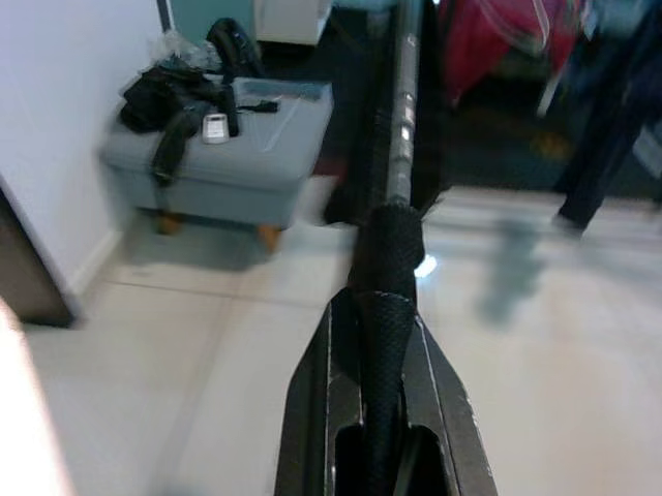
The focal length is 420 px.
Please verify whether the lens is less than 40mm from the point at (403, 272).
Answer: No
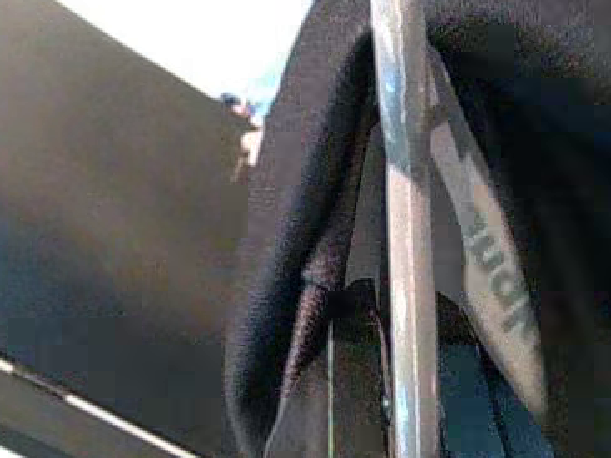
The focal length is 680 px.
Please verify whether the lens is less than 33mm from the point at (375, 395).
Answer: No
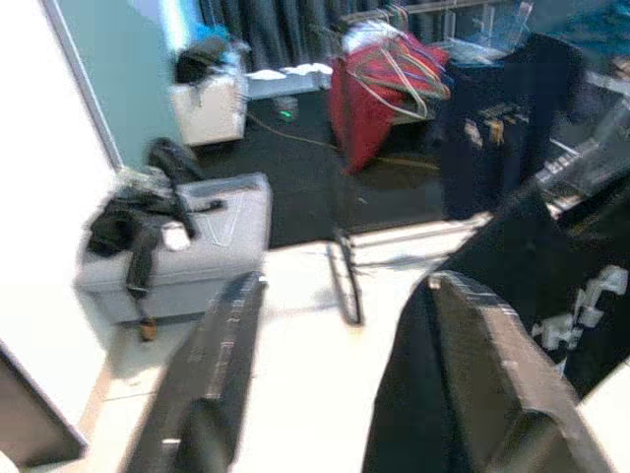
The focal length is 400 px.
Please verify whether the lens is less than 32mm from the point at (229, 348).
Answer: No
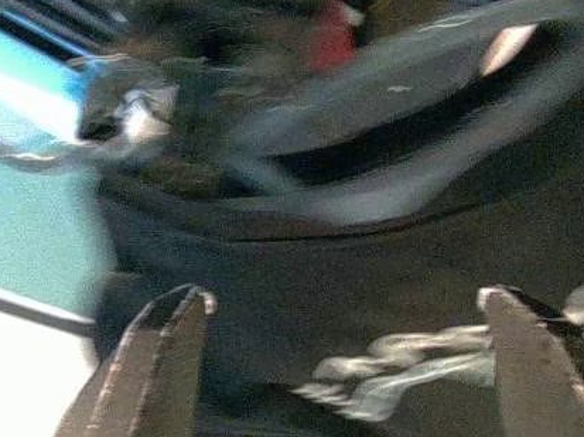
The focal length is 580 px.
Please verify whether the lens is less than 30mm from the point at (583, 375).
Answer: No
